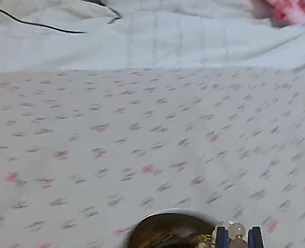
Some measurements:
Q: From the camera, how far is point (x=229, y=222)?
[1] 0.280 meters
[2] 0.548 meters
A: 1
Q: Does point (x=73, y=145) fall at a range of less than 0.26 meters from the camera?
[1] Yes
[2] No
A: 2
